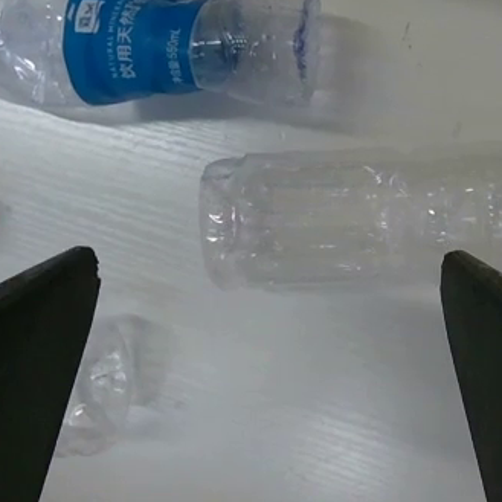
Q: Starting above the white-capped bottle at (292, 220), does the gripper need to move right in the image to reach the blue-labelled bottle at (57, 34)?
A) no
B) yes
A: A
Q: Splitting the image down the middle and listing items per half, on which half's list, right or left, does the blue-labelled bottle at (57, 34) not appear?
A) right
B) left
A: A
